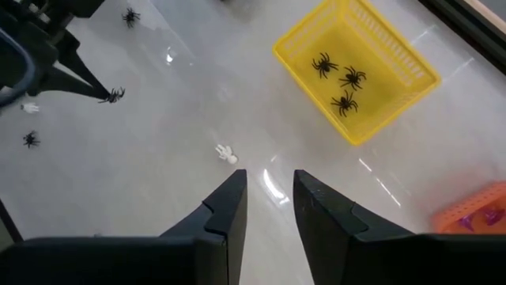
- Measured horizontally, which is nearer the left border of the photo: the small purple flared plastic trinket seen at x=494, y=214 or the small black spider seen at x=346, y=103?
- the small black spider
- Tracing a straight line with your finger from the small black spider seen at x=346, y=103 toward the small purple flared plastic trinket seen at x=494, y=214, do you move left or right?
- right
